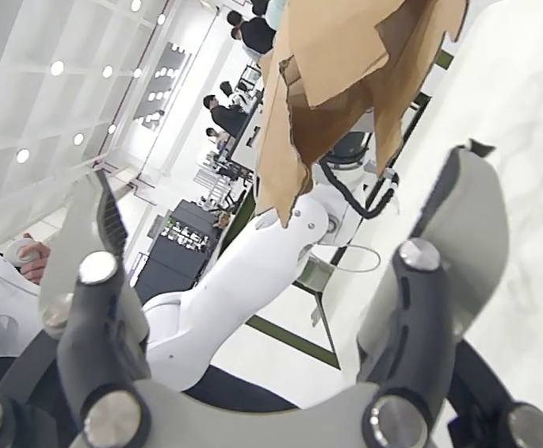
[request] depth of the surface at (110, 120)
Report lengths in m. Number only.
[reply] 6.189
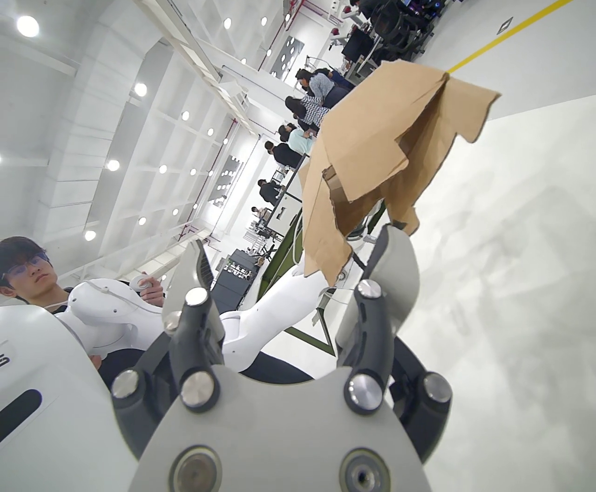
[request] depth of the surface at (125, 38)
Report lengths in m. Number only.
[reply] 2.915
